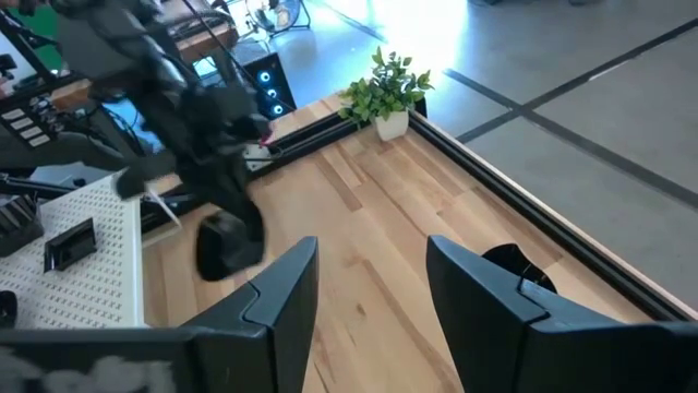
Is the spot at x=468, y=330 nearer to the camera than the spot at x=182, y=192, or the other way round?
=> the spot at x=468, y=330
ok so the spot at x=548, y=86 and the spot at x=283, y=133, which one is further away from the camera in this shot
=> the spot at x=548, y=86
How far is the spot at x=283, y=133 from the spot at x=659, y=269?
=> roughly 1.419 metres
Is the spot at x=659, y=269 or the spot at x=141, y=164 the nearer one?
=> the spot at x=141, y=164
